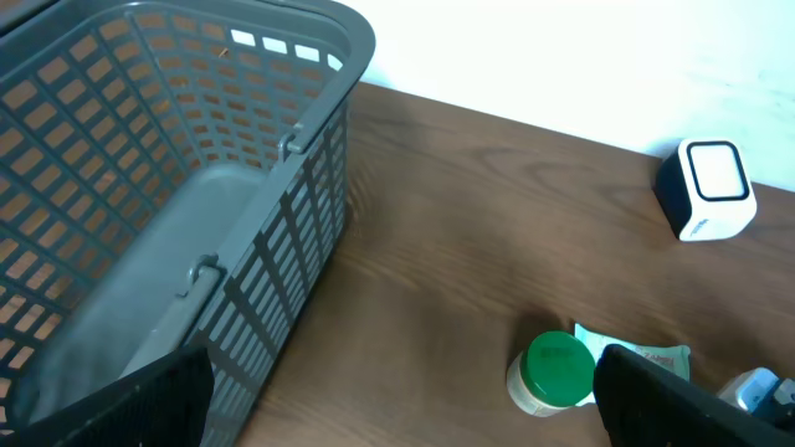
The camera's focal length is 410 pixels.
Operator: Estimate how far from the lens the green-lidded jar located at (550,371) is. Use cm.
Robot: About 37.4 centimeters.
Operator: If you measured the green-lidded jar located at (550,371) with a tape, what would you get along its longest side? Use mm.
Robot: About 92 millimeters.
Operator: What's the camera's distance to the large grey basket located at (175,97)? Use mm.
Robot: About 462 millimeters.
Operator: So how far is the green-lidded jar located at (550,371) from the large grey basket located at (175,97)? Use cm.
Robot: About 49.8 centimeters.
